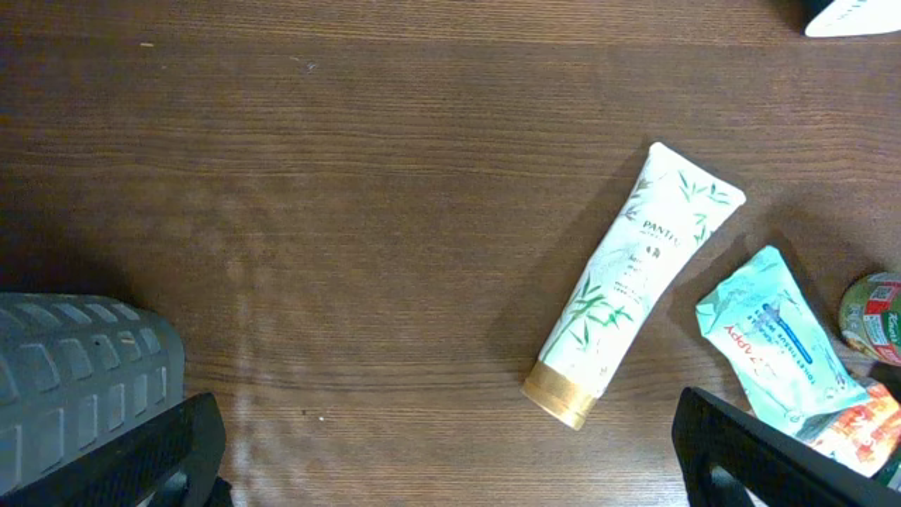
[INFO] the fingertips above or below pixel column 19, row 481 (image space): above
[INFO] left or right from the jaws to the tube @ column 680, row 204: right
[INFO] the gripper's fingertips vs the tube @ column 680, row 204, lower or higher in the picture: lower
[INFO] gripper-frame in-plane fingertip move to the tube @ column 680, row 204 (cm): 16 right; 4 down
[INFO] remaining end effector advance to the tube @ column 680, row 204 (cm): 24
